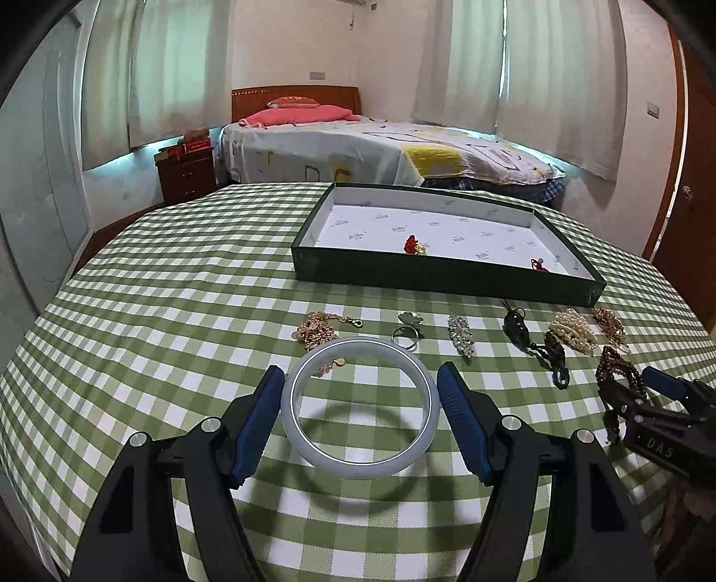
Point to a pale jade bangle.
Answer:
[362, 469]

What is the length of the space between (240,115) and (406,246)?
2.400 metres

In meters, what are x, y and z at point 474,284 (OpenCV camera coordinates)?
(0.099, -0.013, 0.229)

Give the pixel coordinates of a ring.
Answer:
[405, 336]

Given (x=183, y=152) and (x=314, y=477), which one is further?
(x=183, y=152)

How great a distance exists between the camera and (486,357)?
0.596 feet

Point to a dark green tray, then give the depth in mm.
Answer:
[429,273], 224 mm

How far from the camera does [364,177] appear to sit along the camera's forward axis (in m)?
0.685

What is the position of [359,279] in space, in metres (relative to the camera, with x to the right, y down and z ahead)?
(-0.003, -0.017, 0.234)

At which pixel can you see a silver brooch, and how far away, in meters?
[461,336], 0.190 meters

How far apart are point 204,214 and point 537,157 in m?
1.819

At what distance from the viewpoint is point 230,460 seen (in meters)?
0.059

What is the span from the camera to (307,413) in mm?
145

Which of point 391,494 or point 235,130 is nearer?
point 391,494

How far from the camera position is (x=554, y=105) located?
102.7cm

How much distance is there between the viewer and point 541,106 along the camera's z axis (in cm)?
109.7

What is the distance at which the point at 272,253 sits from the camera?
28.2 centimetres

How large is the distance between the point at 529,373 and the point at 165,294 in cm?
32.5

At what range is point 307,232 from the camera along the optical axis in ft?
0.865

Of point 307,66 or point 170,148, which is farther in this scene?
point 307,66

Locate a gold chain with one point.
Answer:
[320, 331]

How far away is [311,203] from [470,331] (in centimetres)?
32.0
